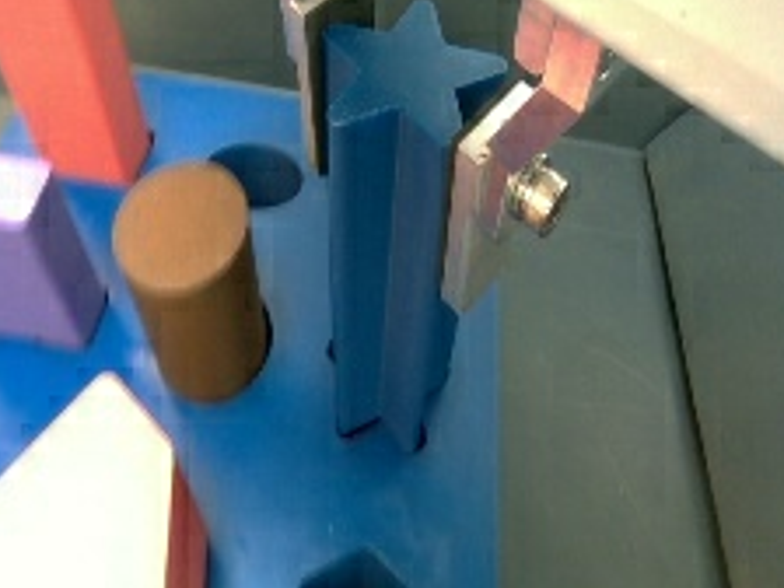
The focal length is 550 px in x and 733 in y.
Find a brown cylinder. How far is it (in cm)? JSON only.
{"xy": [183, 250], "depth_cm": 16.1}
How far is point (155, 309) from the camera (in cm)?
16.1
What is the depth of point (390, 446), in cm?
19.2
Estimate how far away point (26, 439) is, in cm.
18.5
